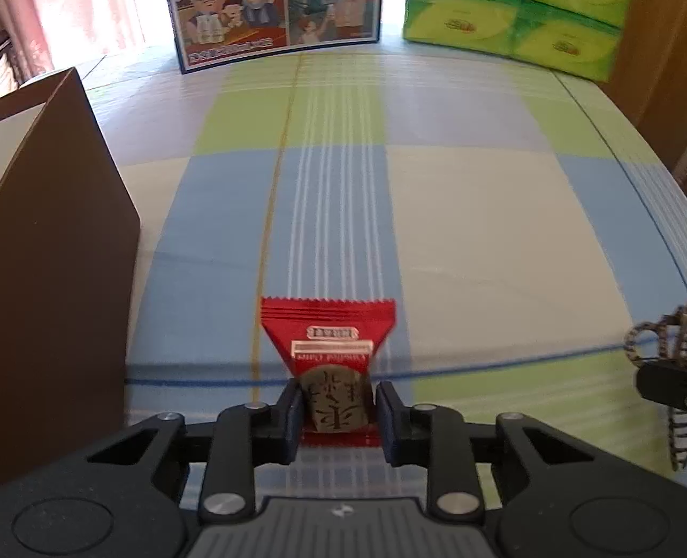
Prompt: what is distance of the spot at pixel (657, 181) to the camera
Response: ~27.7 cm

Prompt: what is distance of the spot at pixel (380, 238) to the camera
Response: ~22.8 cm

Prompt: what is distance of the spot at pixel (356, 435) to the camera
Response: ~13.5 cm

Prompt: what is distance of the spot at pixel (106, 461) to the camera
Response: ~7.0 cm

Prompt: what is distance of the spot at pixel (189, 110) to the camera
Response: ~31.1 cm

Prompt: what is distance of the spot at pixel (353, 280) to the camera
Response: ~21.2 cm

